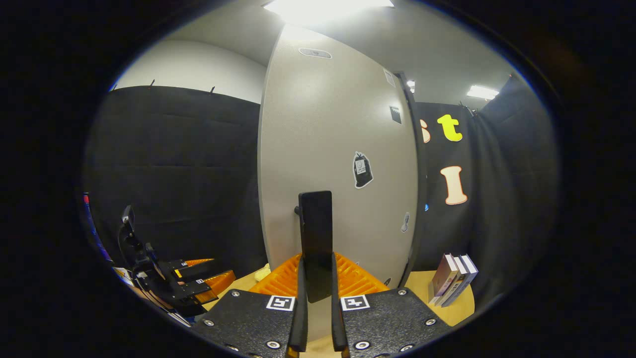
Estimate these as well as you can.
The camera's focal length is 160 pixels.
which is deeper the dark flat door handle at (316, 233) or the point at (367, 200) The point at (367, 200)
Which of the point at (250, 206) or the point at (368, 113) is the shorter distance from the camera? The point at (368, 113)
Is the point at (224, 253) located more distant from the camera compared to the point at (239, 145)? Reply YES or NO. NO
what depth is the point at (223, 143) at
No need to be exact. 103 cm
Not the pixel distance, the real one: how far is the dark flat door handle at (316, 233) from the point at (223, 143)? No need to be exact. 121 cm
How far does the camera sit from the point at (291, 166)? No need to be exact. 16 cm
